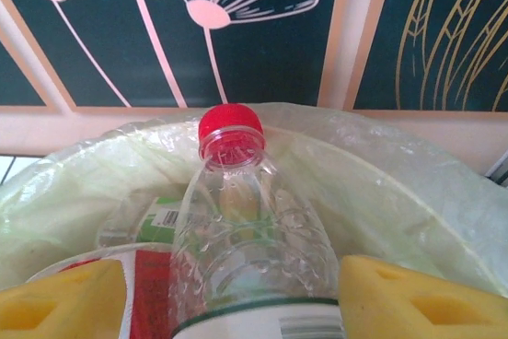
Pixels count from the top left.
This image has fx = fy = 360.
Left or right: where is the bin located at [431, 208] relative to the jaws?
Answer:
Right.
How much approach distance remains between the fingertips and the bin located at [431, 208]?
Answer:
6.3 cm.
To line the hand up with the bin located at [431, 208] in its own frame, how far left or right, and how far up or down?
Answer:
Right 9.0 cm, then down 2.5 cm.
